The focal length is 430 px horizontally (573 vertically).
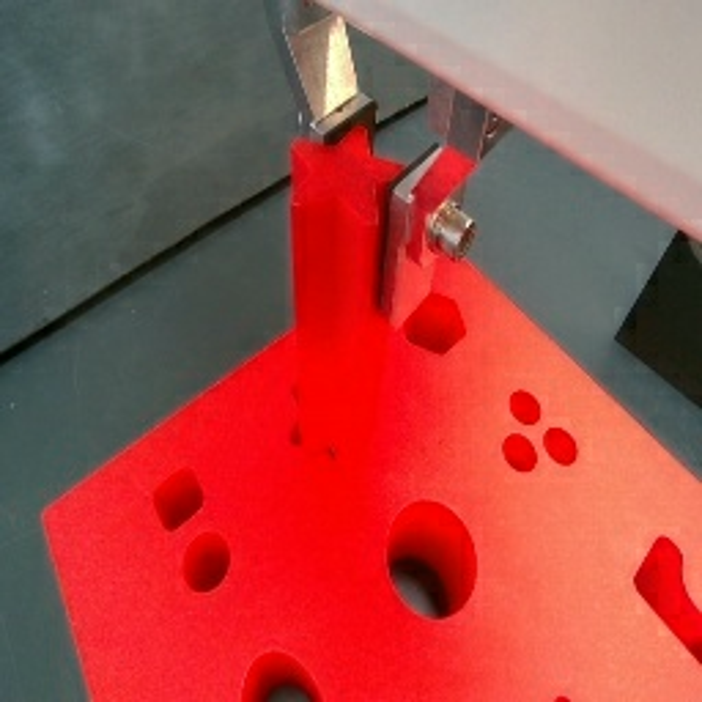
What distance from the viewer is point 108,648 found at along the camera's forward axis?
5.95 inches

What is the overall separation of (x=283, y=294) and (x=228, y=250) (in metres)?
0.057

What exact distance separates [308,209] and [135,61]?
255mm

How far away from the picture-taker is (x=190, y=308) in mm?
298

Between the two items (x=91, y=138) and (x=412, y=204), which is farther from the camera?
(x=91, y=138)

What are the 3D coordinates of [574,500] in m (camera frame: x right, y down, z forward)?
(0.099, 0.047, 0.183)

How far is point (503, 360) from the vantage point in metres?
0.219

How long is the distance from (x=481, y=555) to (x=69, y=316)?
283 millimetres

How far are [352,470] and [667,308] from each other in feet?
0.715

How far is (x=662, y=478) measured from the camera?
0.188 m

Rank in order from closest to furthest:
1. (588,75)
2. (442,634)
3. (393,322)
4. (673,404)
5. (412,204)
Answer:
(588,75)
(412,204)
(393,322)
(442,634)
(673,404)

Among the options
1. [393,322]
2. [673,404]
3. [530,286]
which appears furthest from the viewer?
[530,286]

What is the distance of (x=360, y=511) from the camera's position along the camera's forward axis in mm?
178

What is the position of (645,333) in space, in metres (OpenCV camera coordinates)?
(0.197, -0.010, 0.277)

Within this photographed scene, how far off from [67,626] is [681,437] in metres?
0.345

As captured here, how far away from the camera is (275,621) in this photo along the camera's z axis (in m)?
0.157

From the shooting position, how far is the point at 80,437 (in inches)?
9.76

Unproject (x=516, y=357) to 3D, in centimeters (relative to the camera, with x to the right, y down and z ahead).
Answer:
(8.9, 0.1, 21.9)

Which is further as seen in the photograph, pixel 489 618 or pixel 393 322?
pixel 489 618

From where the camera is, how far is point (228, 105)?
33.3 centimetres

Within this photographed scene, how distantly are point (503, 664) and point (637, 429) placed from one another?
11.1 centimetres

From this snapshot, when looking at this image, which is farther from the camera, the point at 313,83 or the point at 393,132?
the point at 393,132

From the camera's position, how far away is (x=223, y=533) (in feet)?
0.566
